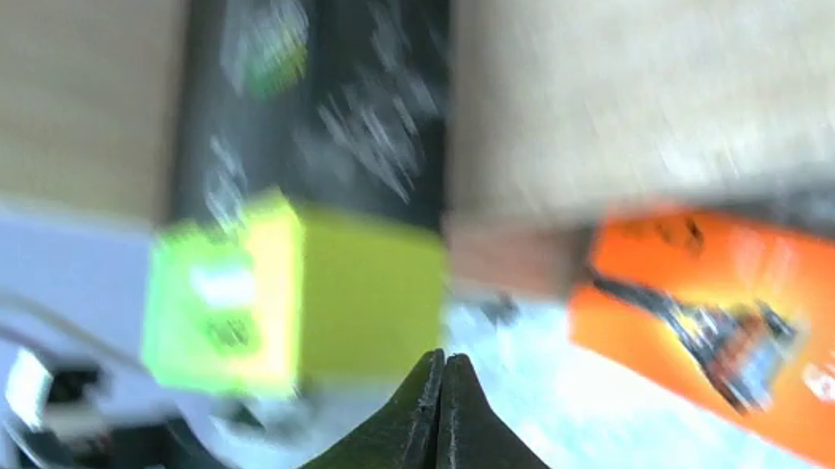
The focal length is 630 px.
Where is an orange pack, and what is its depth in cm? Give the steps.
Location: (813, 341)
Edge pixels: (750, 428), (834, 244)
Apparent size = √((834 − 750)² + (428 − 244)²) = 202 px
Real size ≈ 9.7 cm
Distance = focal length × real size ÷ apparent size = 630 × 9.7 ÷ 202 = 30.3 cm
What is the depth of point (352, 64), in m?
0.176
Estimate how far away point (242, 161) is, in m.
0.188
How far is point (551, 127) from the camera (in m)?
0.174
